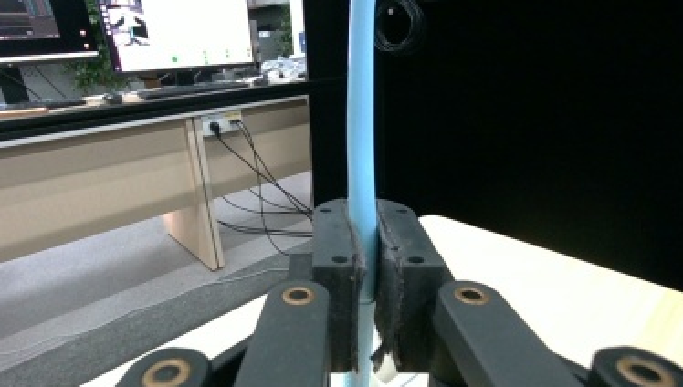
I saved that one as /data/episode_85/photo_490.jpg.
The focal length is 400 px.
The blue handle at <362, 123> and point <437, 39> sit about 1.20 metres from each other.
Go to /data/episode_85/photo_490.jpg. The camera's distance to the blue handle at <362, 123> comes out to 0.10 metres.
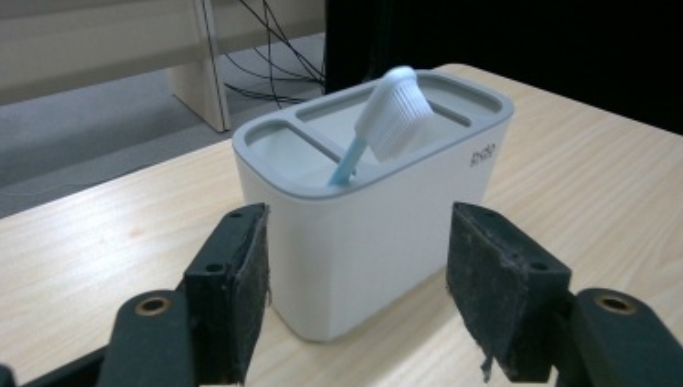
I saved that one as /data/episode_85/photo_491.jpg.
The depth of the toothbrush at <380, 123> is 0.14 metres.
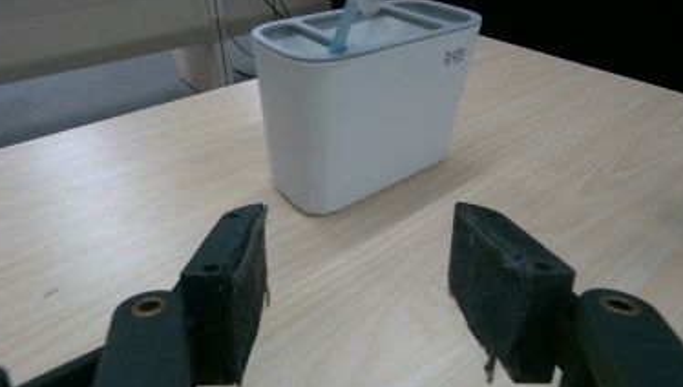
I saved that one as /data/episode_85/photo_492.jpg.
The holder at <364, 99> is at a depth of 0.23 metres.
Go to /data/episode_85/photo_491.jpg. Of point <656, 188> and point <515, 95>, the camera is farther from point <515, 95>.
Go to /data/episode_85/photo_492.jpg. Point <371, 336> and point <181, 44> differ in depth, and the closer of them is point <371, 336>.
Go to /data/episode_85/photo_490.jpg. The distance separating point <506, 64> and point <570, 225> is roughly 0.45 metres.
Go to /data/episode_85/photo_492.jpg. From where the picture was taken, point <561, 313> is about 0.07 metres away.
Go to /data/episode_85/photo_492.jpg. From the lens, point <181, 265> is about 0.24 metres away.
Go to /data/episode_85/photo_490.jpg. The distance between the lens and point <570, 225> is 1.03 metres.
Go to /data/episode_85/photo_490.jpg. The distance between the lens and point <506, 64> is 1.05 metres.
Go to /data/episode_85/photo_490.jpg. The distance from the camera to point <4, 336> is 1.37 metres.
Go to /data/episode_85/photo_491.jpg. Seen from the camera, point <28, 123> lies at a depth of 1.78 metres.
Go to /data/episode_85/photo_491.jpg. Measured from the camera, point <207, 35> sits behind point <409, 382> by 1.22 metres.
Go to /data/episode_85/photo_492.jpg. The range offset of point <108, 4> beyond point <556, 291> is 1.18 metres.
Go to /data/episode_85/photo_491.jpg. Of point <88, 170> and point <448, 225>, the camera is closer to point <448, 225>.
